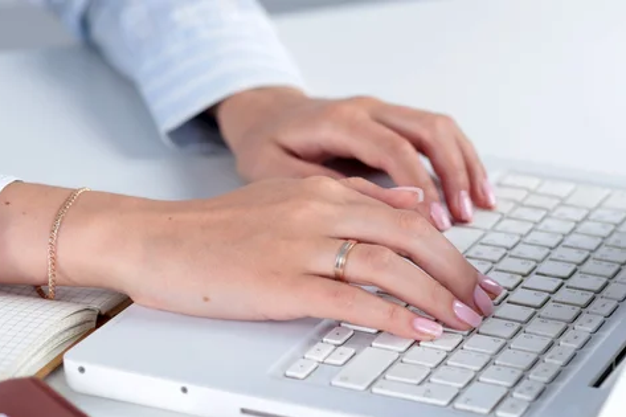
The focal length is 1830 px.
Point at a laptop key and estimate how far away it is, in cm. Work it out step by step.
Position in the image: (417, 392)
Edges: (372, 388), (455, 395)
Apparent size = √((455 − 372)² + (395 − 388)²) = 83 px
Real size ≈ 3.6 cm
Distance = focal length × real size ÷ apparent size = 1830 × 3.6 ÷ 83 = 79.4 cm
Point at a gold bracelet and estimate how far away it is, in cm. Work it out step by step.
Position in the image: (53, 245)
Edges: (43, 297), (76, 189)
Apparent size = √((76 − 43)² + (297 − 189)²) = 113 px
Real size ≈ 5.4 cm
Distance = focal length × real size ÷ apparent size = 1830 × 5.4 ÷ 113 = 87.5 cm
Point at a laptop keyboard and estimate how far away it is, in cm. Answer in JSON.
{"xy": [535, 309], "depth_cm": 86.5}
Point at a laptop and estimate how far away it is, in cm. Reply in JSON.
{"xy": [483, 372], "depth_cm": 79.9}
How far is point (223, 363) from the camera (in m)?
0.812
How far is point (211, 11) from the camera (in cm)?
117.4
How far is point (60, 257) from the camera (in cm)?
89.0
